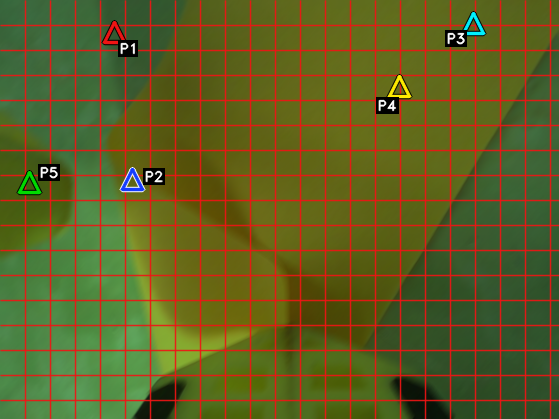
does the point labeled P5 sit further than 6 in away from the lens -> No.
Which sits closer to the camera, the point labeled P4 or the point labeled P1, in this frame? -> The point labeled P4.
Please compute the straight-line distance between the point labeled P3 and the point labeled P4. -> About 0.8 in.
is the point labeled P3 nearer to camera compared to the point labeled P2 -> Yes.
